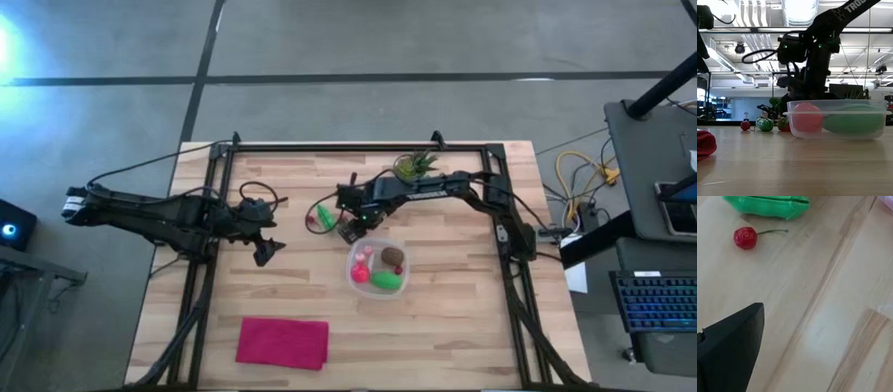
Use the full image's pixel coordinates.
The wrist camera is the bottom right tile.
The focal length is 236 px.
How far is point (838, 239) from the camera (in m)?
0.282
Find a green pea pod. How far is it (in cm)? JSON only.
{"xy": [765, 201], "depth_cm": 25.3}
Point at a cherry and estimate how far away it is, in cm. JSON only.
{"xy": [746, 237], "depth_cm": 24.6}
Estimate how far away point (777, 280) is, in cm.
25.5
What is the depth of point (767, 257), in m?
0.260
